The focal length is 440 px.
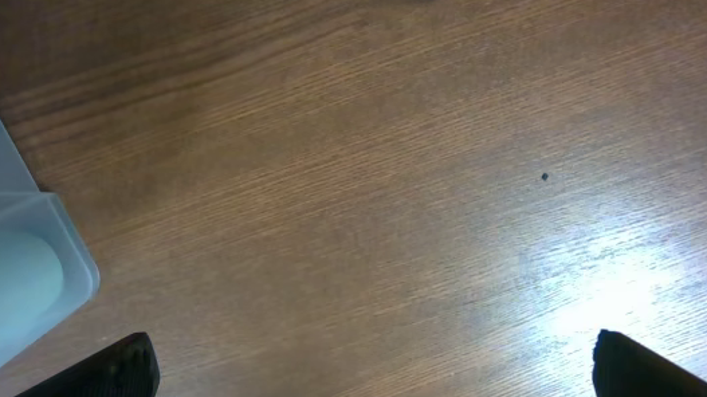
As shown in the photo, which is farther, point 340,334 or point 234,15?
point 340,334

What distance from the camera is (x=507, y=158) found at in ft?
0.92

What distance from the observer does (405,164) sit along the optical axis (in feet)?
0.93

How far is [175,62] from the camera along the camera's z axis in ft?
0.91

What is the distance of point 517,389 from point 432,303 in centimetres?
8.6

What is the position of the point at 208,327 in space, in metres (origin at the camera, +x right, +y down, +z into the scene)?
(-0.097, 0.087, 0.295)

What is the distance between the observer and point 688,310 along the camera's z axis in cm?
29.0

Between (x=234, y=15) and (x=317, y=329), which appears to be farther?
(x=317, y=329)

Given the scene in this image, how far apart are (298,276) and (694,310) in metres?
0.27

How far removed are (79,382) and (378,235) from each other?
0.22m

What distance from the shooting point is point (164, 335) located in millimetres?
296

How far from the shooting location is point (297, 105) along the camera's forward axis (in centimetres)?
27.9

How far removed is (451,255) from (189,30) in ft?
0.72

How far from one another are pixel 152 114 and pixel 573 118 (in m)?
0.27

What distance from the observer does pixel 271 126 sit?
0.28m

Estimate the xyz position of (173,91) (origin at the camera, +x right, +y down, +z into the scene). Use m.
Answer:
(-0.114, -0.068, 0.279)

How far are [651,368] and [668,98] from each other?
0.886 feet

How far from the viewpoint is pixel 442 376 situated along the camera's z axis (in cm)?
29.7

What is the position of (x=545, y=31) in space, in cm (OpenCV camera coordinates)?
(12.2, -10.6, 27.2)

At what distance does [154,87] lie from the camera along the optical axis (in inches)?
10.96
